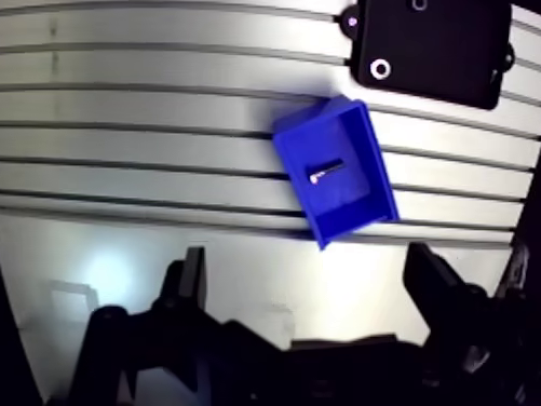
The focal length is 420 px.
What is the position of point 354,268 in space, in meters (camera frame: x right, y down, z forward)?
(0.118, 0.090, 0.566)

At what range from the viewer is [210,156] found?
0.498 metres

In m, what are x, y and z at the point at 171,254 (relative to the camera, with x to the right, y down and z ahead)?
(-0.132, 0.068, 0.539)

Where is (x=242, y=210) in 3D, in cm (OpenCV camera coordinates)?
(-3.6, 0.9, 53.5)

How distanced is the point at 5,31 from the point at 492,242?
749mm

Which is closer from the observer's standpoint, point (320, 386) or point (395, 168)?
point (320, 386)

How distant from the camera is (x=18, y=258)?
53.2 cm

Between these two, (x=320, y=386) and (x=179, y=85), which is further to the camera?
(x=179, y=85)

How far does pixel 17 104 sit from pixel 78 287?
0.279 m

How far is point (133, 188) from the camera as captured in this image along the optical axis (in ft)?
1.669

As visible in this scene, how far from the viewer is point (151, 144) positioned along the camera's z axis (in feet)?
1.595

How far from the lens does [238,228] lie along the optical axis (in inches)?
21.31

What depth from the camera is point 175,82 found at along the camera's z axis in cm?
45.7

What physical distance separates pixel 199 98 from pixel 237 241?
0.619ft

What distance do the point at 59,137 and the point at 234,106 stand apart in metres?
0.226

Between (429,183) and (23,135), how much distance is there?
0.543 m

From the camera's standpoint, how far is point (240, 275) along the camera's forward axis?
56.0 centimetres

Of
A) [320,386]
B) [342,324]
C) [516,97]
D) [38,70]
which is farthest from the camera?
[342,324]

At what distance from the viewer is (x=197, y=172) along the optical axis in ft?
1.666

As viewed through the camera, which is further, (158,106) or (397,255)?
(397,255)

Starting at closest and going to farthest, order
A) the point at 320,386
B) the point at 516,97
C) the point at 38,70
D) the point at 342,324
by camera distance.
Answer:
the point at 320,386
the point at 38,70
the point at 516,97
the point at 342,324

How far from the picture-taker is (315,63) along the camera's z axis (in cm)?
45.9

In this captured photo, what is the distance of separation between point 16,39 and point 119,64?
0.144 m
